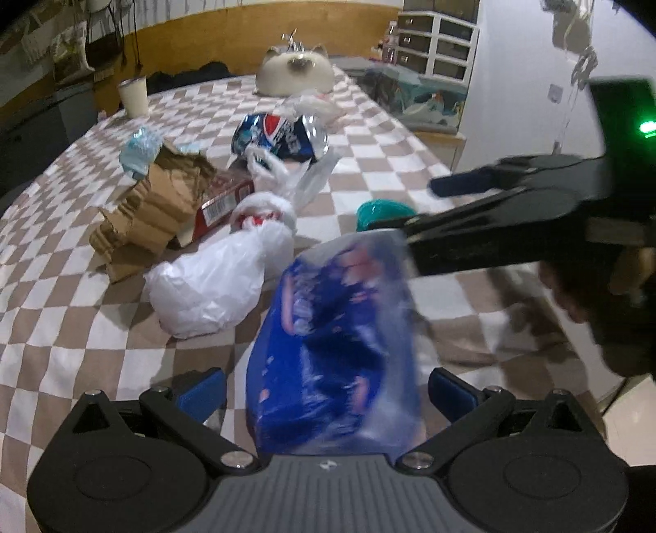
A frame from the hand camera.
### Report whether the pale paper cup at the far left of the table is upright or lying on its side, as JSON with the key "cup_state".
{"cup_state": "upright"}

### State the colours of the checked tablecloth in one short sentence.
The tablecloth is brown and white.

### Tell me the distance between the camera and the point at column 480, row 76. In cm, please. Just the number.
84.0

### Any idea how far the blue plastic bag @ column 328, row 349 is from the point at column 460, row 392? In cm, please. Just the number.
5.8

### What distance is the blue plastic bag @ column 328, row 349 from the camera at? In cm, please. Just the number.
13.2

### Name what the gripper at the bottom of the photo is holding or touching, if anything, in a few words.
A blue plastic bag

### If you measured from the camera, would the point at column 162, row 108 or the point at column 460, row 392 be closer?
point at column 460, row 392

